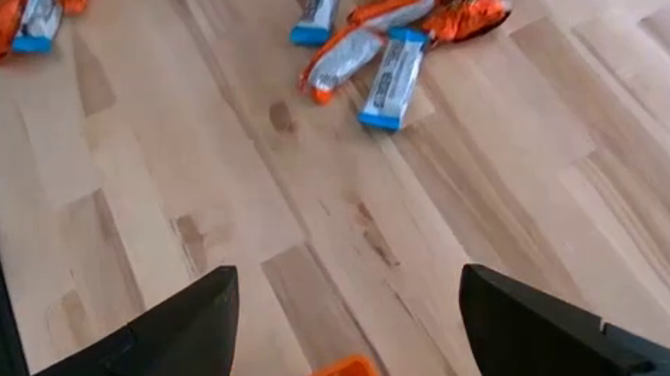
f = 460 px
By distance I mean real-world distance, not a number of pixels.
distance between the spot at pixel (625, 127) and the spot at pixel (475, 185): 12.2 cm
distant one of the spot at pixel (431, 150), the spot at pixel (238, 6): the spot at pixel (238, 6)
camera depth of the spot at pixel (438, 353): 30.5 cm
